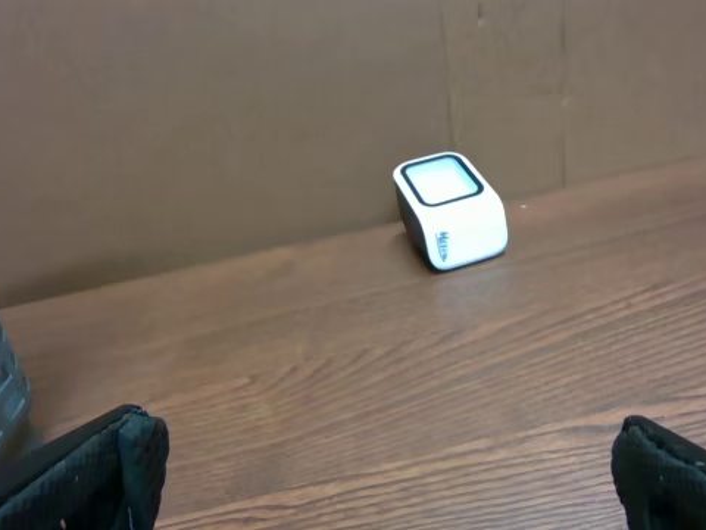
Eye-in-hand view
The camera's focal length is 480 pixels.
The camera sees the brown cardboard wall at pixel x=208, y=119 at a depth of 58.2 centimeters.
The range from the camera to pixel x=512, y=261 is 48.7 centimeters.
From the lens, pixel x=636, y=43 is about 55.4 centimeters away.
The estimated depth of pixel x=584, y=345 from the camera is 35.5 centimeters.
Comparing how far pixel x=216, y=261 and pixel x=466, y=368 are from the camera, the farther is pixel x=216, y=261.
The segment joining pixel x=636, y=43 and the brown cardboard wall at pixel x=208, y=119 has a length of 52.5 centimeters.
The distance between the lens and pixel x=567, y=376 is 33.1 centimeters.
